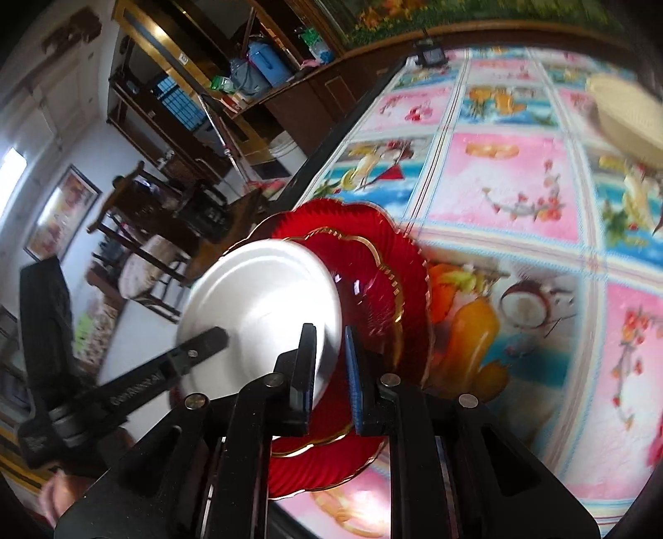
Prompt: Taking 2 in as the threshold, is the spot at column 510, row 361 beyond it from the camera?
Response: yes

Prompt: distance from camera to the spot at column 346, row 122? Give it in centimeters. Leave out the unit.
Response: 36.0

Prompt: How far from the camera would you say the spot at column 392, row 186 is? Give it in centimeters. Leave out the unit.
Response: 22.3

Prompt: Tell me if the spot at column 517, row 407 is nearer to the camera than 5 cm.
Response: no

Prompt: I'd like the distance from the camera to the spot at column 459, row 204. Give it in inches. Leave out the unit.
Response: 6.8

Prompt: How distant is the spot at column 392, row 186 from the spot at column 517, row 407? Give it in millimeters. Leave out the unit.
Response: 203

